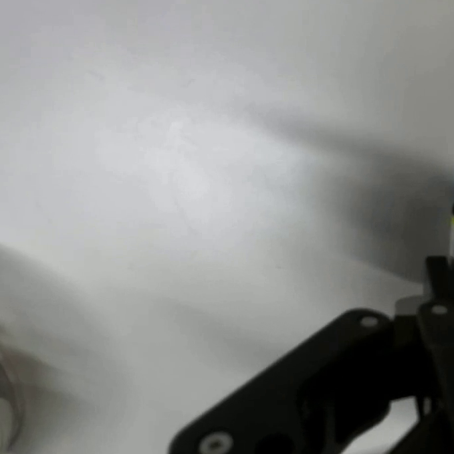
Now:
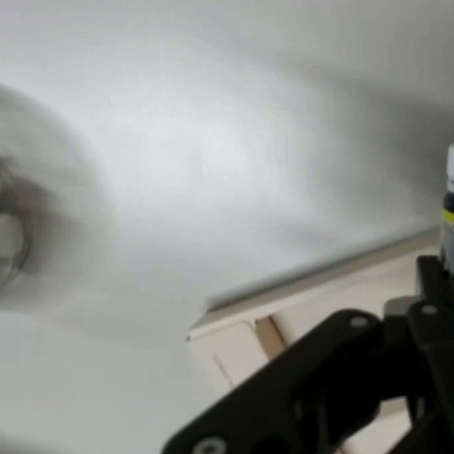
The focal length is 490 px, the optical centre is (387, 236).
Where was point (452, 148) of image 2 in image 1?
moved
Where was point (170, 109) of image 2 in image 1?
[206, 275]
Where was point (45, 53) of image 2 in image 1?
[47, 207]
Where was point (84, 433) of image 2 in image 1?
out of view
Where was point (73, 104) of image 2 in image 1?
[82, 268]
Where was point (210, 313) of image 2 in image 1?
out of view
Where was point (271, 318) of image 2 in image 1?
out of view
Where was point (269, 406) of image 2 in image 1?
on the gripper
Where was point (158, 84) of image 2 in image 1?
[193, 247]
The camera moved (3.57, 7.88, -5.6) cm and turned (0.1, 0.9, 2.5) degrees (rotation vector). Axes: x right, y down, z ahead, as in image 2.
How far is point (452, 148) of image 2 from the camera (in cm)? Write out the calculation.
Same point in image 1: it moved, so can't triangulate
Depth ≈ 16.0 cm
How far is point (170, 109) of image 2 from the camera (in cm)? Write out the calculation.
Same point in image 1: (206, 275)
Lens distortion: small
Corrected for the turn = (206, 275) rotated by (-0.1, -0.9, -2.5) degrees = (199, 284)
Disparity in y = 284 − 109 = 175 px
Pixels from centre = 284 − 236 = 48 px
Depth = (focal length × move down − pixels from centre × move ahead) / disparity = (490 × 7.88 − 48 × (-5.6)) / 175 = (3861.2 − (-268.8)) / 175 = 4130 / 175 = 23.6 cm
